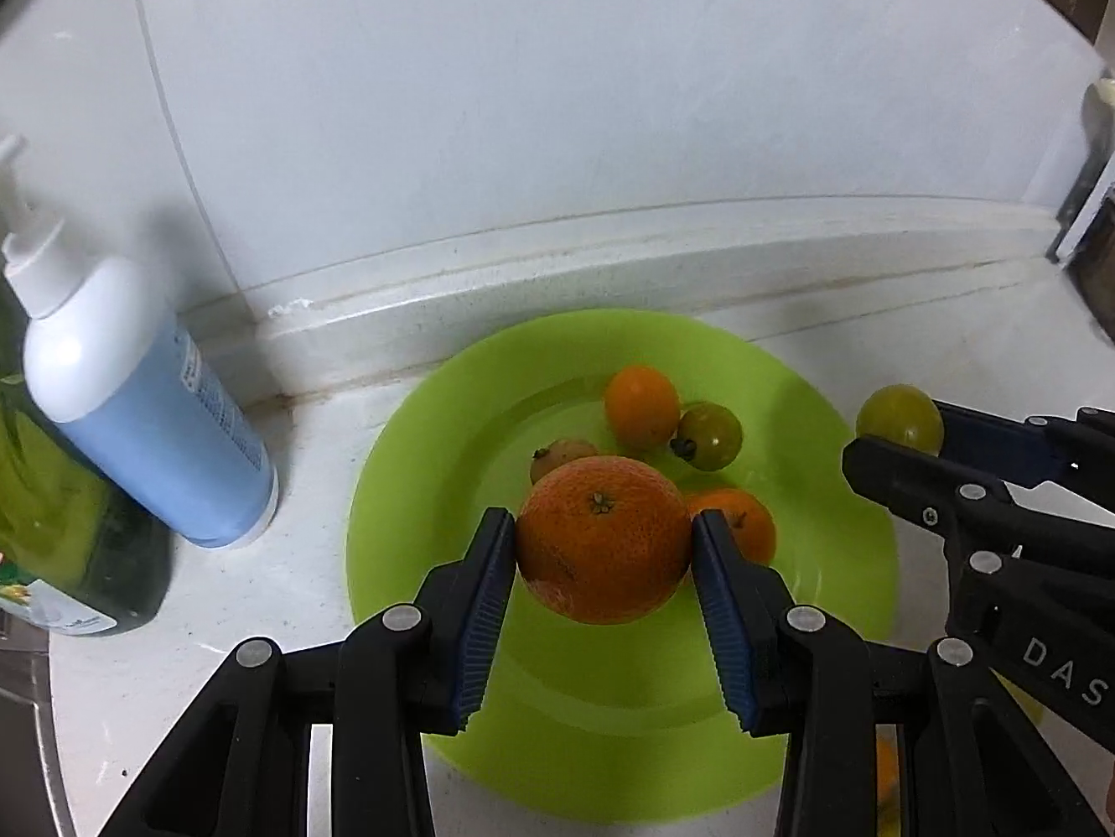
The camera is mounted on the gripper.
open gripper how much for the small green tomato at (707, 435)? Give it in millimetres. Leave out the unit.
29
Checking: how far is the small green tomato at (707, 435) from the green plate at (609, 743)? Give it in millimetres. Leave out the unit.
125
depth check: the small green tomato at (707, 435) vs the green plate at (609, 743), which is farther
small green tomato
